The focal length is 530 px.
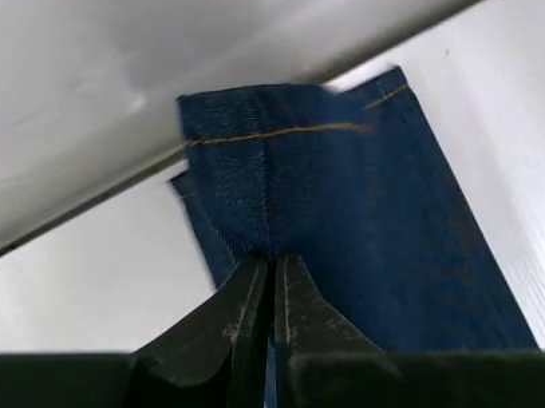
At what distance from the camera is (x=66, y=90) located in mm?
234

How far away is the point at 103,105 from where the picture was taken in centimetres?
26.6

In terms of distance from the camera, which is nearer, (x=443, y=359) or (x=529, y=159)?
(x=443, y=359)

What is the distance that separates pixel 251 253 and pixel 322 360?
10.4 centimetres

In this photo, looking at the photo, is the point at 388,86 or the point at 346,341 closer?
the point at 346,341

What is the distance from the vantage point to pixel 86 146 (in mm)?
310

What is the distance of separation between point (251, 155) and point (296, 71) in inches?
8.50

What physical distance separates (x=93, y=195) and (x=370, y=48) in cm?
22.1

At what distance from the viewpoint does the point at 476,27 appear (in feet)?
0.96

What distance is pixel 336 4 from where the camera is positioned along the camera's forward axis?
0.26 metres

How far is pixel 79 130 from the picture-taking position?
283 mm

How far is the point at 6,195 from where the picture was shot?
33.6 cm

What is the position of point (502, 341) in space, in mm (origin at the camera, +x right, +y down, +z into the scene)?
(130, 78, 289)

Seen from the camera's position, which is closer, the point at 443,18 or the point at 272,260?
the point at 272,260

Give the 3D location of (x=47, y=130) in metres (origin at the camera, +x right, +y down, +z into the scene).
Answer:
(-0.113, -0.037, 0.267)

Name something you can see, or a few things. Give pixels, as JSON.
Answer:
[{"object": "trousers", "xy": [359, 212]}]

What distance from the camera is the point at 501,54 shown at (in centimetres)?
28.9

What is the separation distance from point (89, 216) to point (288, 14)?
20.5 centimetres
